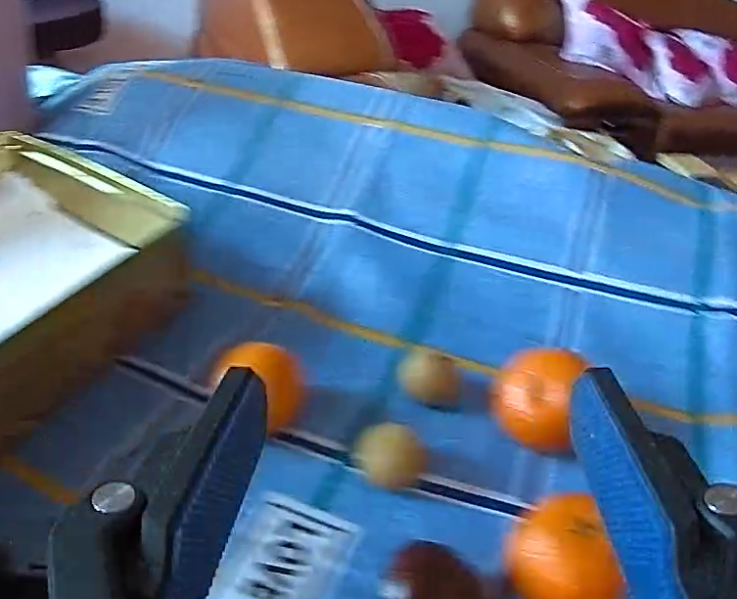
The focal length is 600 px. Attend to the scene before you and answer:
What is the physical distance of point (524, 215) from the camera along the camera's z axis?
1.152ft

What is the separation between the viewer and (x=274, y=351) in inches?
9.84

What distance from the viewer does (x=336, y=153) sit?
0.393 metres

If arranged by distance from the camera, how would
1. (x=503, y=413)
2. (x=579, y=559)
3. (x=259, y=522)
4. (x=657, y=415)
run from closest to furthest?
(x=579, y=559) < (x=259, y=522) < (x=503, y=413) < (x=657, y=415)

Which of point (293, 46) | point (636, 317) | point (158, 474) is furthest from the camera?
point (293, 46)

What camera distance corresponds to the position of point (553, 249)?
0.341m

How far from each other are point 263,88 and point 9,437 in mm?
307

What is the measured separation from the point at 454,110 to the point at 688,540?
0.369 m

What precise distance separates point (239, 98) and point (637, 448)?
0.400 meters

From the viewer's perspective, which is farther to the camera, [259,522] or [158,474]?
[259,522]

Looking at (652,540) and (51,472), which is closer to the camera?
(652,540)

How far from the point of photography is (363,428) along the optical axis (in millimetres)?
261

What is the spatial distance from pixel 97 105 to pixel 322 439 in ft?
1.127

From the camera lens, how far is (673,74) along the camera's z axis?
2124 millimetres

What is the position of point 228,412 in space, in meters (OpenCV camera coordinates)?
(-0.025, 0.020, 0.103)

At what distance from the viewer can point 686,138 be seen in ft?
6.731

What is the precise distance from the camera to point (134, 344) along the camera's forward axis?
0.931 feet

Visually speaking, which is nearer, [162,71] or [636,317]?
[636,317]

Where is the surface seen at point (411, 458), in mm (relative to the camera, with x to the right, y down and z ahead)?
(16, 62, 226)

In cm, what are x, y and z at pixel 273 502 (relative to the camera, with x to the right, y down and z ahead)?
(-3.7, 8.0, 22.4)

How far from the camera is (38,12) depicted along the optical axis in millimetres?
1676

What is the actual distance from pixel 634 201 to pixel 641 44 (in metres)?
2.247

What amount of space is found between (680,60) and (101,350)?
2.612m
